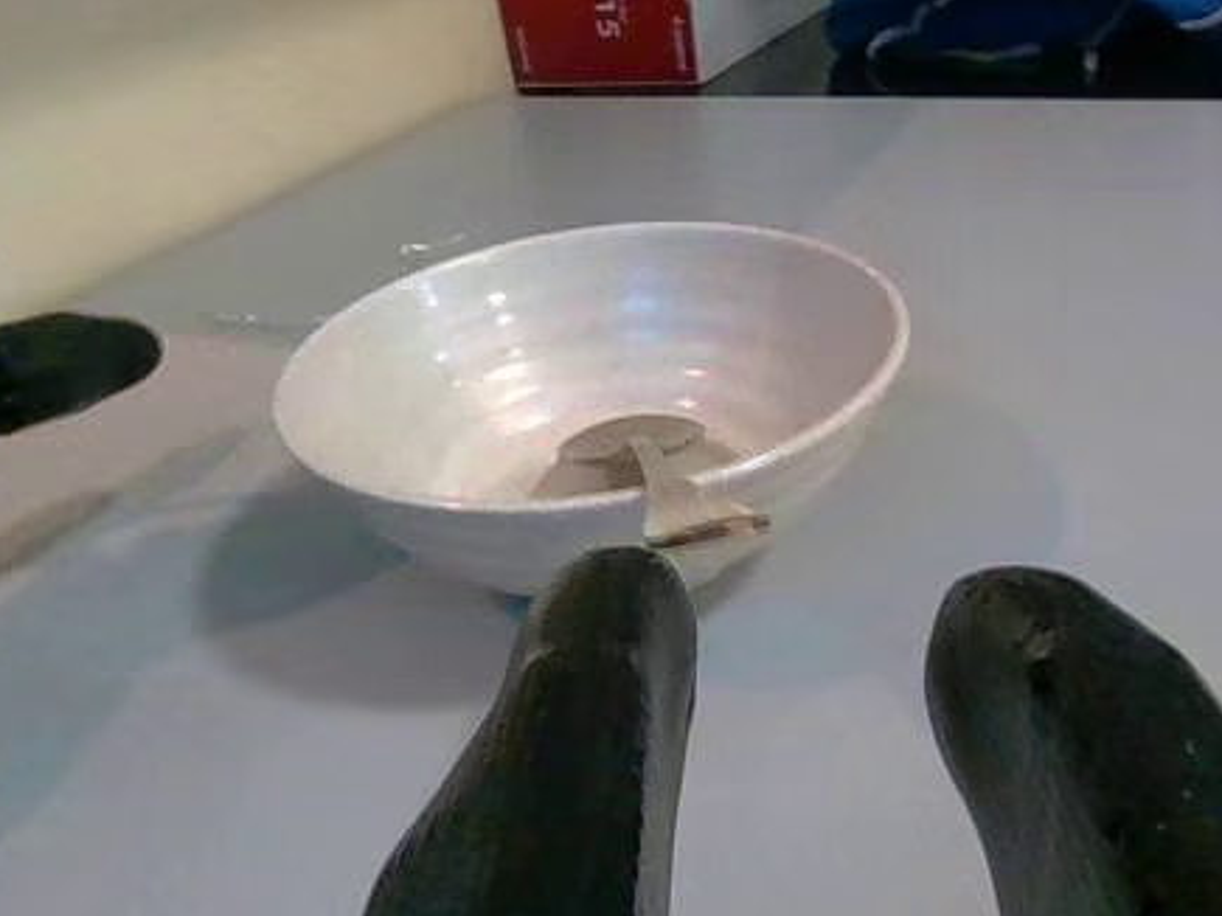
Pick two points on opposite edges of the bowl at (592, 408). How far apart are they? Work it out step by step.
True span ≈ 14.6 cm
Endpoints: (280, 430), (888, 389)
Span in the image = √((888 - 280)² + (430 - 389)²) = 609 px
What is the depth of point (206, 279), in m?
0.538
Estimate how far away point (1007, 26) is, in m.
0.743
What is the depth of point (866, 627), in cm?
27.6
